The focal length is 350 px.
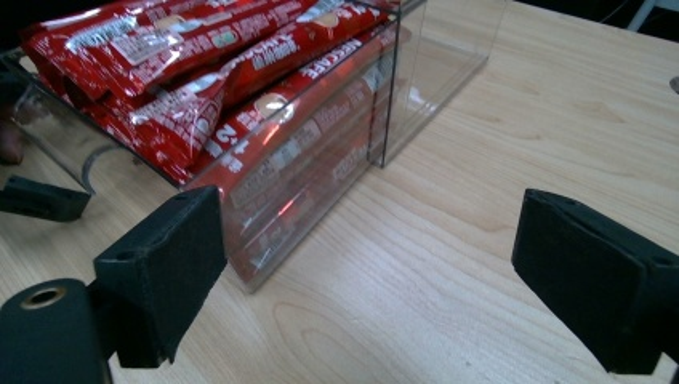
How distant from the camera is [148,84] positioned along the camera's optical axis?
0.137 meters

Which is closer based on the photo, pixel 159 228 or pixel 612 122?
pixel 159 228

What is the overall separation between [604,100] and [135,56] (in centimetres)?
35.2

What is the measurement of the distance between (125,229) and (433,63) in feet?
0.744

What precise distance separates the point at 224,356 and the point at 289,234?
0.068 metres

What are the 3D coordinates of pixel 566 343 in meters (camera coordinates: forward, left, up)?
(0.173, -0.114, -0.076)

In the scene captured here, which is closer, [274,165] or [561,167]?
[274,165]

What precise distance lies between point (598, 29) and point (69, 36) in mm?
479

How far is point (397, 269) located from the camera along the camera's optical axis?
0.199 m

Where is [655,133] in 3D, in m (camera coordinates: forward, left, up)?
(0.272, -0.250, 0.046)

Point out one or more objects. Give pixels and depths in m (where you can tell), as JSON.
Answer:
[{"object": "clear wall", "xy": [321, 151]}, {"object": "packets", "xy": [200, 72], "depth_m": 0.157}]

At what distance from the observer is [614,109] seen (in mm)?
292

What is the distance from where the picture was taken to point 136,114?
138 millimetres

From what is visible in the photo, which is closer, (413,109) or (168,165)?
(168,165)

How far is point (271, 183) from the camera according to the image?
155mm

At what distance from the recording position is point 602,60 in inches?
13.48

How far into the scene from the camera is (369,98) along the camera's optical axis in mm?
192

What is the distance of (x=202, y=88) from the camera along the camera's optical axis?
14.8cm
